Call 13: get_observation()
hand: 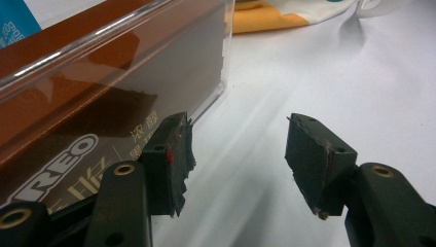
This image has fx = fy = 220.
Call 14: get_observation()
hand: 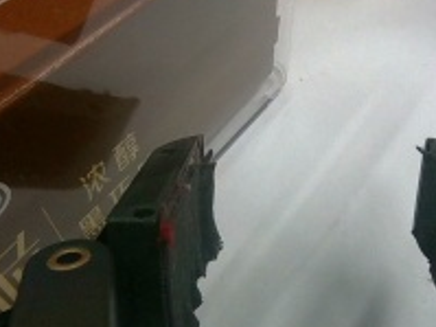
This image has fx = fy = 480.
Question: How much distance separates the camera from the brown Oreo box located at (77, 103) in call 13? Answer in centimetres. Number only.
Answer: 6.7

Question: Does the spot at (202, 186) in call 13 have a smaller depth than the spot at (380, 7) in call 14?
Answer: yes

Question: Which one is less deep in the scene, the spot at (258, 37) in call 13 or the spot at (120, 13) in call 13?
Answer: spot at (120, 13) in call 13

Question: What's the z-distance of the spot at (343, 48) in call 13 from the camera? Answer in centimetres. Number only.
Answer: 19.8

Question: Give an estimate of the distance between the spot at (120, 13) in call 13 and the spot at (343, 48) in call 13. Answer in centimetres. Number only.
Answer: 18.5

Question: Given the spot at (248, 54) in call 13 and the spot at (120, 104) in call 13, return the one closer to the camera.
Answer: spot at (120, 104) in call 13

